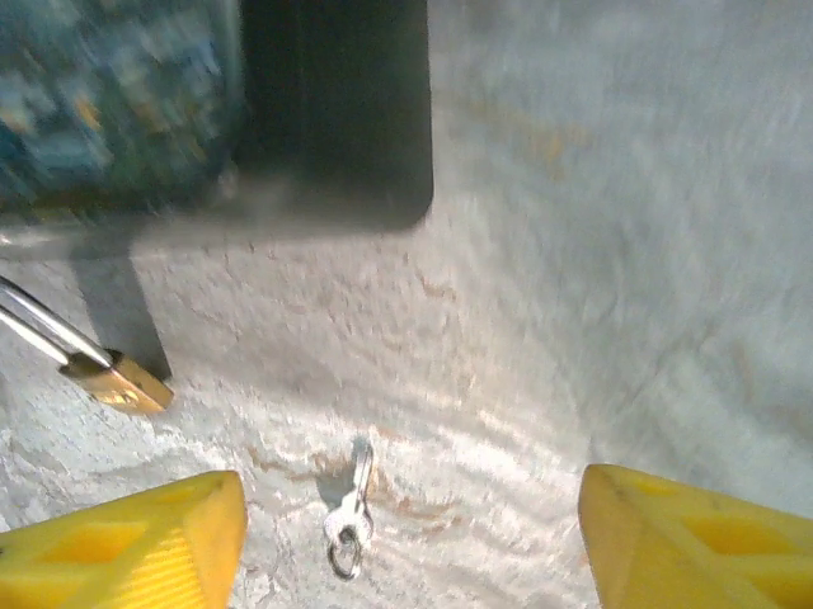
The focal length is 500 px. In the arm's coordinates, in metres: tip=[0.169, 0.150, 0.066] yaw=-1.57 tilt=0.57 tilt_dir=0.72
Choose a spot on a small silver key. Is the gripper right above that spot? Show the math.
Small silver key: at (349, 511)
Going straight down, the gripper lands at: (483, 423)
Error right in the image ≈ -0.044 m
Error up in the image ≈ -0.032 m
Image right, in the arm's axes = (cos(yaw), sin(yaw)) = (cos(-1.57), sin(-1.57)) = (0.001, -1.000)
Image up, in the arm's axes = (-sin(yaw), cos(yaw)) = (1.000, 0.001)
Move = error right × image right + error up × image up = -0.044 × (0.001, -1.000) + (-0.032) × (1.000, 0.001) = (-0.032, 0.044) m
Goal = tip + move = (0.169, 0.150) + (-0.032, 0.044) = (0.137, 0.194) m
Distance to move = √((-0.032)² + 0.044²) = 0.054 m
Lined up (within 0.02 m)? 0.054 ≥ 0.02, so no
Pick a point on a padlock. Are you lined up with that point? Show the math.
Padlock: at (118, 378)
Going straight down, the gripper lands at: (483, 423)
Error right in the image ≈ -0.116 m
Error up in the image ≈ 0.012 m
Image right, in the arm's axes = (cos(yaw), sin(yaw)) = (cos(-1.57), sin(-1.57)) = (0.001, -1.000)
Image up, in the arm's axes = (-sin(yaw), cos(yaw)) = (1.000, 0.001)
Move = error right × image right + error up × image up = -0.116 × (0.001, -1.000) + 0.012 × (1.000, 0.001) = (0.012, 0.116) m
Goal = tip + move = (0.169, 0.150) + (0.012, 0.116) = (0.181, 0.266) m
Distance to move = √(0.012² + 0.116²) = 0.117 m
Lined up (within 0.02 m)? 0.117 ≥ 0.02, so no
